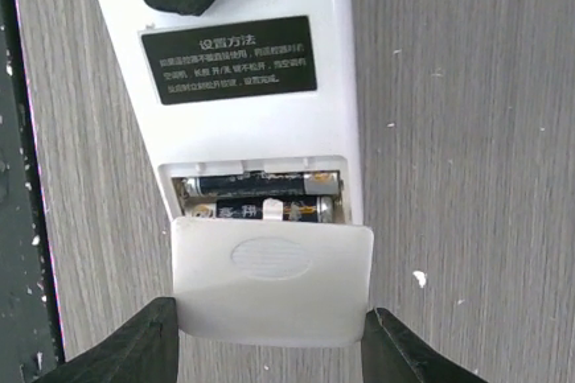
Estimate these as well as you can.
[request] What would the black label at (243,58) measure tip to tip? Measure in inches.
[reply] Around 1.4 inches long.
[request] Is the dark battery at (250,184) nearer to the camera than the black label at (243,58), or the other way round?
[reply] The black label is closer.
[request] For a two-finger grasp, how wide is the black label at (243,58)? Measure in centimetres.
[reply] Looks like 1.5 centimetres.
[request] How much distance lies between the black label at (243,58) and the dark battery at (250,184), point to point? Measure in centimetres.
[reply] Roughly 3.3 centimetres.
